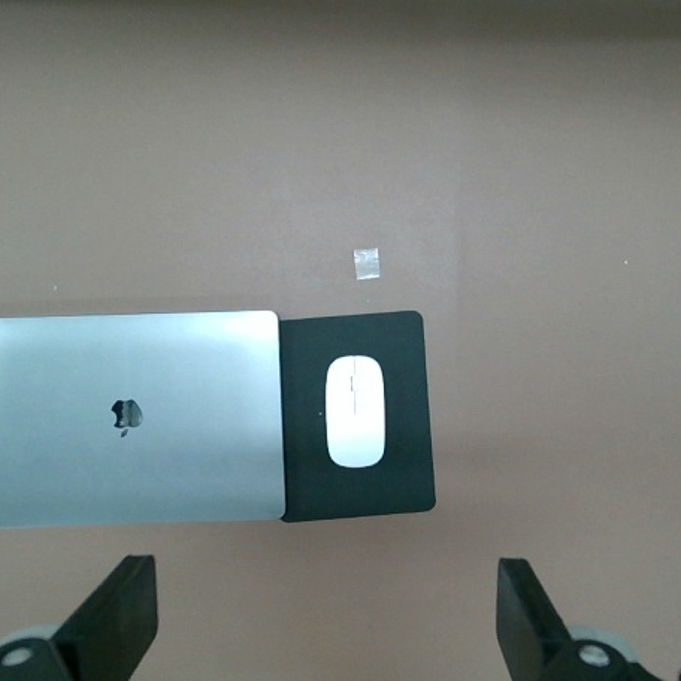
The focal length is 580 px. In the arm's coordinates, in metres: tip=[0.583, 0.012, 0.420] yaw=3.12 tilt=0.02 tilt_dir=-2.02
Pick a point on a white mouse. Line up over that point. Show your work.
White mouse: at (354, 377)
Where the gripper would land: (352, 385)
Offset right in the picture ≈ 0.003 m
Offset up in the picture ≈ 0.008 m
Picture right, in the arm's axes = (cos(yaw), sin(yaw)) = (cos(3.12), sin(3.12)) = (-1.000, 0.022)
Picture up, in the arm's axes = (-sin(yaw), cos(yaw)) = (-0.022, -1.000)
Move = offset right × picture right + offset up × picture up = 0.003 × (-1.000, 0.022) + 0.008 × (-0.022, -1.000) = (-0.003, -0.008) m
Goal = tip + move = (0.583, 0.012) + (-0.003, -0.008) = (0.580, 0.004) m
Length of the move = √((-0.003)² + (-0.008)²) = 0.009 m
Lined up before moving (within 0.02 m)? 0.009 < 0.02, so yes
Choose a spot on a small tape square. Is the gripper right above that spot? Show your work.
Small tape square: at (365, 257)
Where the gripper would land: (352, 385)
Offset right in the picture ≈ 0.016 m
Offset up in the picture ≈ 0.128 m
Picture right, in the arm's axes = (cos(yaw), sin(yaw)) = (cos(3.12), sin(3.12)) = (-1.000, 0.022)
Picture up, in the arm's axes = (-sin(yaw), cos(yaw)) = (-0.022, -1.000)
Move = offset right × picture right + offset up × picture up = 0.016 × (-1.000, 0.022) + 0.128 × (-0.022, -1.000) = (-0.019, -0.128) m
Goal = tip + move = (0.583, 0.012) + (-0.019, -0.128) = (0.564, -0.116) m
Length of the move = √((-0.019)² + (-0.128)²) = 0.129 m
Lined up (within 0.02 m)? 0.129 ≥ 0.02, so no
